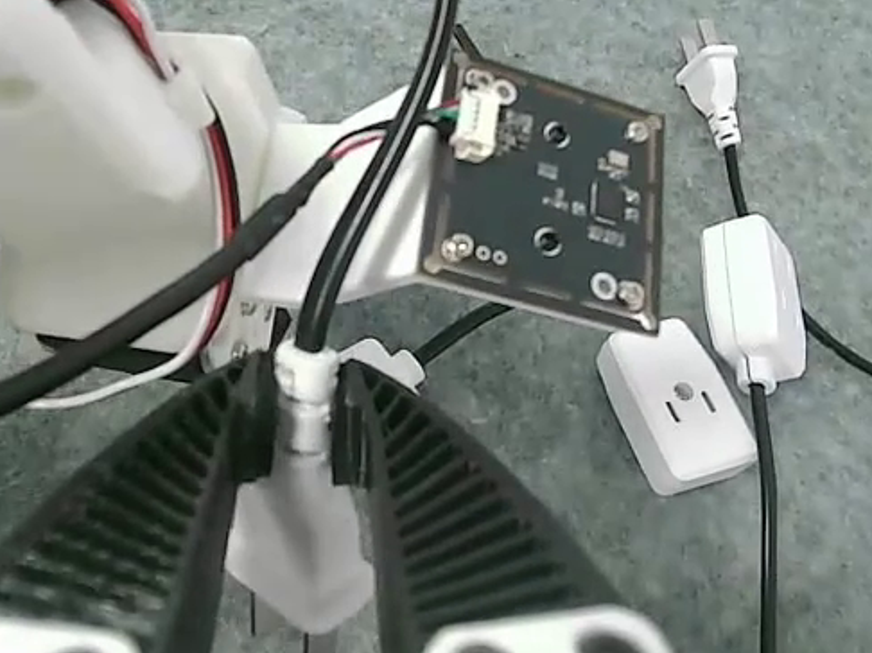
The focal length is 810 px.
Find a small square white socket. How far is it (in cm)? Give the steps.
Position in the image: (675, 429)
Opposite edges: (623, 429), (723, 380)
Size in the image = √((723 − 623)² + (429 − 380)²) = 111 px
Actual size ≈ 3.4 cm
Depth = focal length × actual size / size in the image = 810 × 3.4 / 111 = 24.8 cm
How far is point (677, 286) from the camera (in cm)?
28.7
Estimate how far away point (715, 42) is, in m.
0.319
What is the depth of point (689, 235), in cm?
29.6
